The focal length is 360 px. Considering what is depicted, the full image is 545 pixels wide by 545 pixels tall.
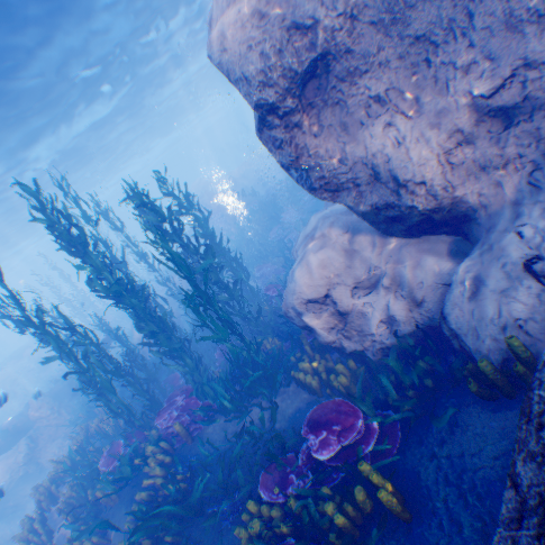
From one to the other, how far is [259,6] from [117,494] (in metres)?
10.8

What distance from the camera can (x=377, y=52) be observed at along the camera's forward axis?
6.12 metres

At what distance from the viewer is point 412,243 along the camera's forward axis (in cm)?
652

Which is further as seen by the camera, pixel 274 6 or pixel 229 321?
pixel 229 321

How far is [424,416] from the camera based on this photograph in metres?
5.40

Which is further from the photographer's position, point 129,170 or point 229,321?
point 129,170

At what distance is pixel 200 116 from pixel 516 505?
61.1 metres

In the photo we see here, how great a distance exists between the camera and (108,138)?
100 ft

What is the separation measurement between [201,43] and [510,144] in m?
27.1

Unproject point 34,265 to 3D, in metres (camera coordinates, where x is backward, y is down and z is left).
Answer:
(-73.53, -1.31, 51.62)

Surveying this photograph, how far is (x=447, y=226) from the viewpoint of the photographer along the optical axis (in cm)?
619

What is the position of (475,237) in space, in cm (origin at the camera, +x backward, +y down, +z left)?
(-586, -49, -305)

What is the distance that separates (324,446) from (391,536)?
129 cm

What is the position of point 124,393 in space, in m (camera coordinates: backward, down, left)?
(-13.81, 4.99, 6.08)

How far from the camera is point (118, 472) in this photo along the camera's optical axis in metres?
8.06

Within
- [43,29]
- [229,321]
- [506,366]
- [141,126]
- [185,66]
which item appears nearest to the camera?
[506,366]

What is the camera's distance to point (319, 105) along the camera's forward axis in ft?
21.2

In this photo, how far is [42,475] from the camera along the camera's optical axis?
17.4 m

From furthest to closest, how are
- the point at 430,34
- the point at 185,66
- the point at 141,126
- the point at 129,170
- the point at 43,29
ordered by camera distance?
the point at 129,170 > the point at 141,126 > the point at 185,66 > the point at 43,29 > the point at 430,34

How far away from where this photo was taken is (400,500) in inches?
175

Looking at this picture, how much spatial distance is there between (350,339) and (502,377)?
2.88 meters

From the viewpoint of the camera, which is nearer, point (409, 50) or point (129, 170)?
point (409, 50)

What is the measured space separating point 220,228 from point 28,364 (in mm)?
24523
